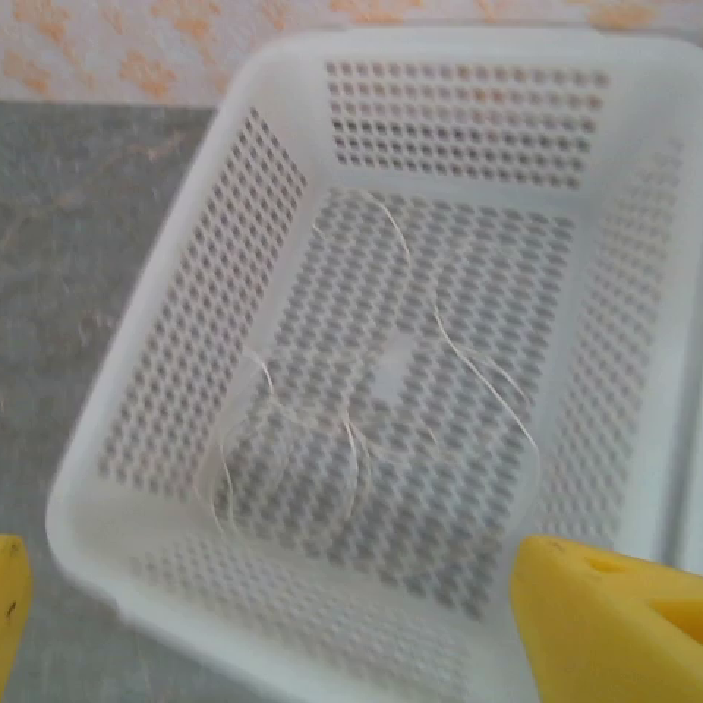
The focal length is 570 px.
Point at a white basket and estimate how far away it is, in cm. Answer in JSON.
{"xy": [547, 167], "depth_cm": 36.0}
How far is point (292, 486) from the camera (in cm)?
35.9
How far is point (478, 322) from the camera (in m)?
0.36
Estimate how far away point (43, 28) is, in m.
0.49
